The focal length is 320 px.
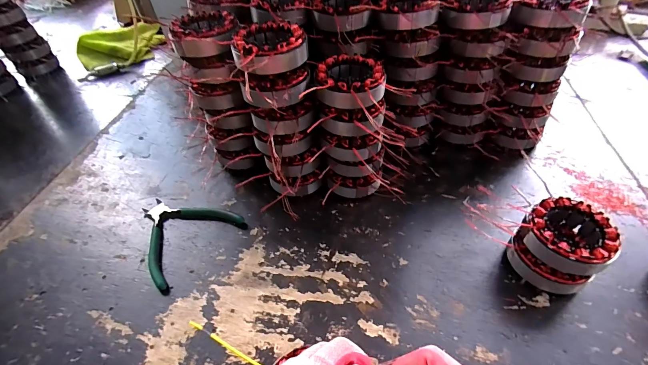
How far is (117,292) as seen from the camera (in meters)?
0.389

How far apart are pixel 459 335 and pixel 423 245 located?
0.117 m

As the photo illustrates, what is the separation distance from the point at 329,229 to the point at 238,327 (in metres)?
0.171

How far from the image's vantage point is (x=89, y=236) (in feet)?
1.457

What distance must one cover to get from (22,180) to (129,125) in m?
0.187

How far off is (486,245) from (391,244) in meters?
0.126

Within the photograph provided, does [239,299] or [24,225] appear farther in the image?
[24,225]

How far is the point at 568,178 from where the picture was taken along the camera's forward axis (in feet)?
1.627

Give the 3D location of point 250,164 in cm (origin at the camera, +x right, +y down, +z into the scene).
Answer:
(-12.6, -3.0, 54.1)

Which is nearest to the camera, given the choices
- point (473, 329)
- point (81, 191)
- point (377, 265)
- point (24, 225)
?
point (473, 329)

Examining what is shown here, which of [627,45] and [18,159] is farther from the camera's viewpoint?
[627,45]

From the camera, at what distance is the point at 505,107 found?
51.3 centimetres

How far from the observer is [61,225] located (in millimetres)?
457

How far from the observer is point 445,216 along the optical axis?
460mm

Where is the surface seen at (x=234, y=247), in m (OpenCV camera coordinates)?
(-0.123, 0.090, 0.436)

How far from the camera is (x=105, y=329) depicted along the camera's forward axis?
1.173 feet

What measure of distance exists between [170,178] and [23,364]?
282mm

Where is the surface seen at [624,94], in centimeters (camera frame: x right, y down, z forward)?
(60.9, -17.8, 64.4)

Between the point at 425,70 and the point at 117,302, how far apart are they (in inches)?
20.43

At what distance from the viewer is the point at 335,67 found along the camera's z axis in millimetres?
409

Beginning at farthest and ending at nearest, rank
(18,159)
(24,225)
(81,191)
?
(18,159) → (81,191) → (24,225)

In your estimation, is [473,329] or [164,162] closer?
[473,329]

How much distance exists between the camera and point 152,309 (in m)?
0.374
